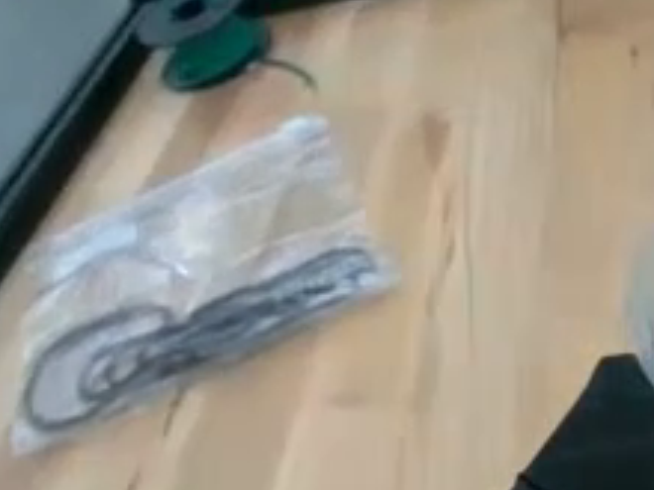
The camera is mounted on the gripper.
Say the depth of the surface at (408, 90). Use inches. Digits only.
20.2
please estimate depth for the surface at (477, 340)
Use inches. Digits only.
14.3
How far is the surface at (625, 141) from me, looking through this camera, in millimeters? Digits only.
415
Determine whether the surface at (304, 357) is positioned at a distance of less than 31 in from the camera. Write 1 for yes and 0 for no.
1
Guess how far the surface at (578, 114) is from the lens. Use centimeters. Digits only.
44.3
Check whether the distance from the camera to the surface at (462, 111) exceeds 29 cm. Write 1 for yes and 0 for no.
1
